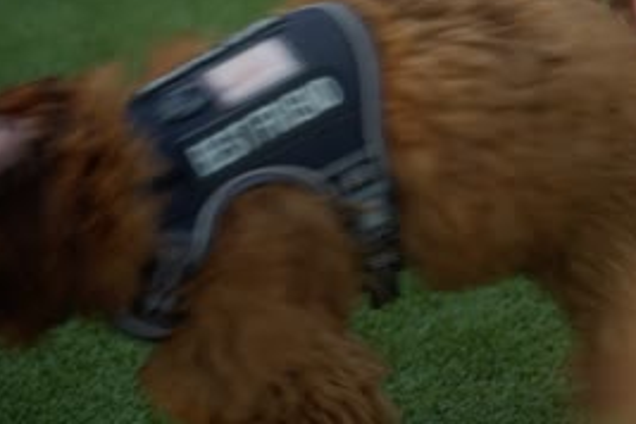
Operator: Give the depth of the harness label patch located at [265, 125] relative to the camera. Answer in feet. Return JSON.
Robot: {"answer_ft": 5.3}
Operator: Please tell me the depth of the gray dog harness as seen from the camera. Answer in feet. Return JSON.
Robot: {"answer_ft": 5.3}
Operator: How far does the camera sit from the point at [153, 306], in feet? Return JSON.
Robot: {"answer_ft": 5.2}
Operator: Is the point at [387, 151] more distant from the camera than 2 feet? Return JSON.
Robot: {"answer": true}
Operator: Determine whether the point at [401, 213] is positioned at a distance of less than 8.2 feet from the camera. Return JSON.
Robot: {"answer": true}
